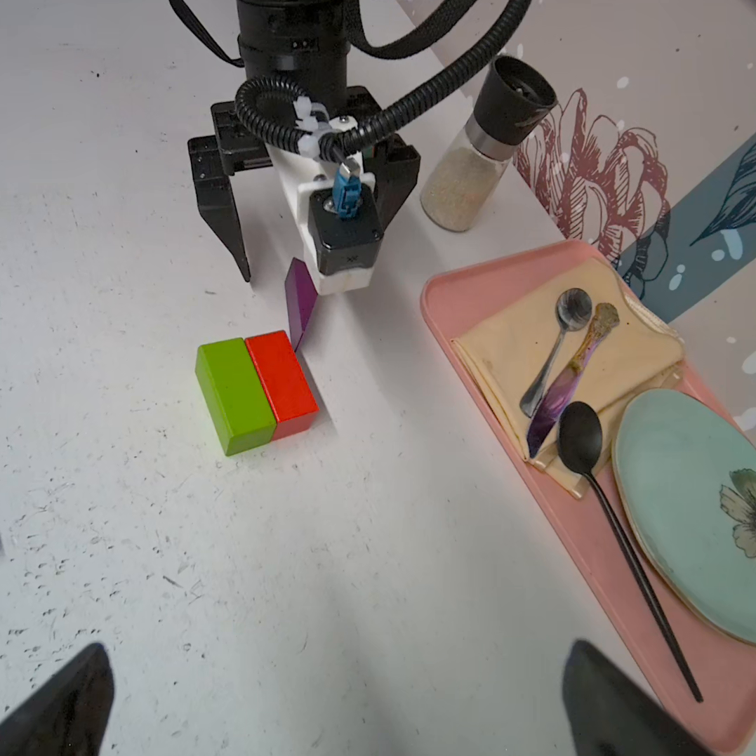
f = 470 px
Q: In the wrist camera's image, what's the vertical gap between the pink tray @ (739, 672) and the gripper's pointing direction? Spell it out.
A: Down twenty-four centimetres
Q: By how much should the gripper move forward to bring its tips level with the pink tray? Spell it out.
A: Seventeen centimetres
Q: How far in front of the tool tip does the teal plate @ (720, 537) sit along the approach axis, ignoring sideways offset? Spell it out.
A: Twenty-four centimetres
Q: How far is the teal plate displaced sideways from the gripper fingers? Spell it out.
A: Right thirty-one centimetres
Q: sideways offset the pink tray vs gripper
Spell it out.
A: Right twenty-nine centimetres
